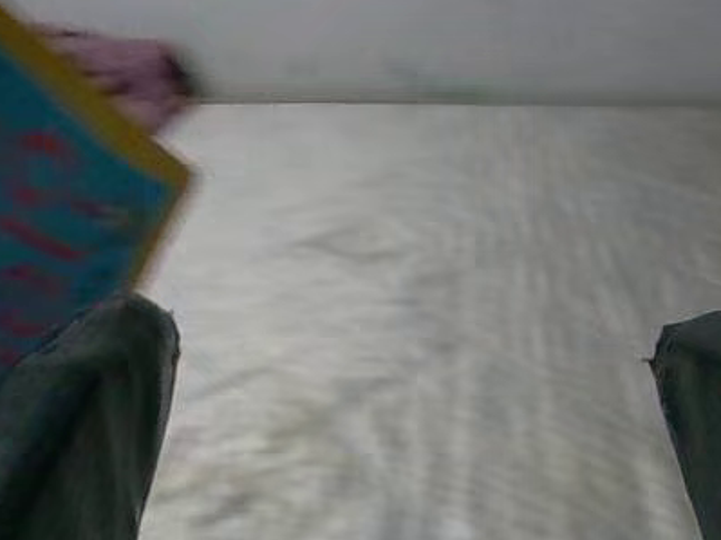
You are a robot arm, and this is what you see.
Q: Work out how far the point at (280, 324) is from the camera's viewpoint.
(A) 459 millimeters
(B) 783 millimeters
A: (B) 783 millimeters
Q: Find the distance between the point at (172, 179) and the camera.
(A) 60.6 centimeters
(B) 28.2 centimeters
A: (B) 28.2 centimeters
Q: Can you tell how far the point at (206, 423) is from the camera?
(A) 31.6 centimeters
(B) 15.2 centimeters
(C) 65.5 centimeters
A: (C) 65.5 centimeters
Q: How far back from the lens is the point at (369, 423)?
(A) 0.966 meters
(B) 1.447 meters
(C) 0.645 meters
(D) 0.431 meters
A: (C) 0.645 meters
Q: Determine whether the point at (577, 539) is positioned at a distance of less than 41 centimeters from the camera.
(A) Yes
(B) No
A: (B) No
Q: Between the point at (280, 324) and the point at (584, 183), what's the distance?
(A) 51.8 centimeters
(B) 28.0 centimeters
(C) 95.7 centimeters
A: (A) 51.8 centimeters
